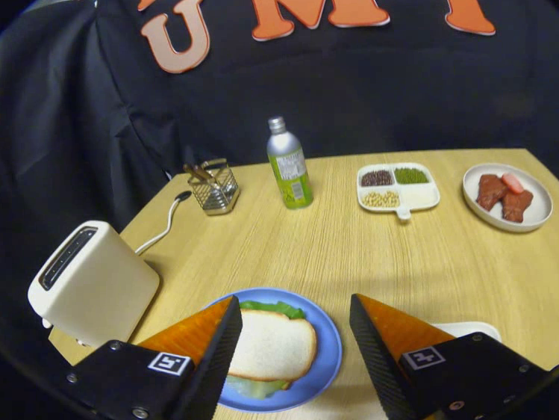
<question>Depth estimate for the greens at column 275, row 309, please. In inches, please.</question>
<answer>Approximately 11.4 inches.</answer>
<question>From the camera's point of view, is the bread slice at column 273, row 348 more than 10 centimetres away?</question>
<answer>yes</answer>
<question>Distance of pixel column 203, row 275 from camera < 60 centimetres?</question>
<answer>yes</answer>
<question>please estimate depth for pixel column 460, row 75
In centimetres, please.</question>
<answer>39.7 centimetres, roughly.</answer>
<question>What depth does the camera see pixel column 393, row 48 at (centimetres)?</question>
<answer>42.5 centimetres.</answer>
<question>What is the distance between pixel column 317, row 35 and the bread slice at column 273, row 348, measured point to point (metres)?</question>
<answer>They're about 0.730 metres apart.</answer>
